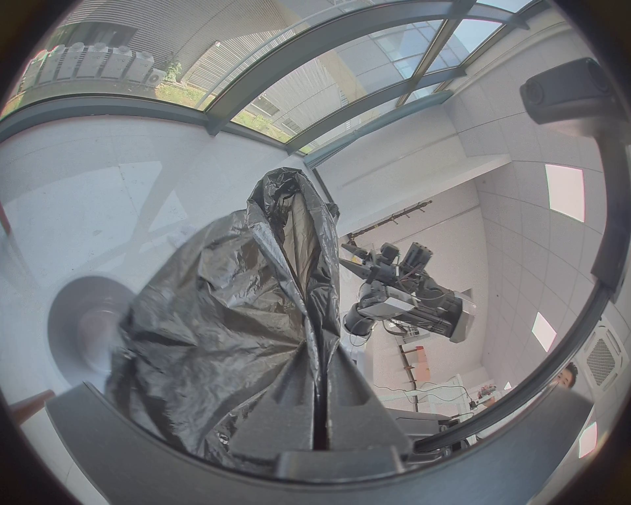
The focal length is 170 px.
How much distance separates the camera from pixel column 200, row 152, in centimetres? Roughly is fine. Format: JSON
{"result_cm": 76}
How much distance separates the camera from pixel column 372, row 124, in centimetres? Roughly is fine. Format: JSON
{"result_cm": 208}
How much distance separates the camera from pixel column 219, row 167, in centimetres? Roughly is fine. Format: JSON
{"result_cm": 87}
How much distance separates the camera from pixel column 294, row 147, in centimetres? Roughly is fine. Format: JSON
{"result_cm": 204}
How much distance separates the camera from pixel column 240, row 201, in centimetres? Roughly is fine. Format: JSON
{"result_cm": 95}
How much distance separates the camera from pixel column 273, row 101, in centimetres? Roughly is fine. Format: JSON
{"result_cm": 110}
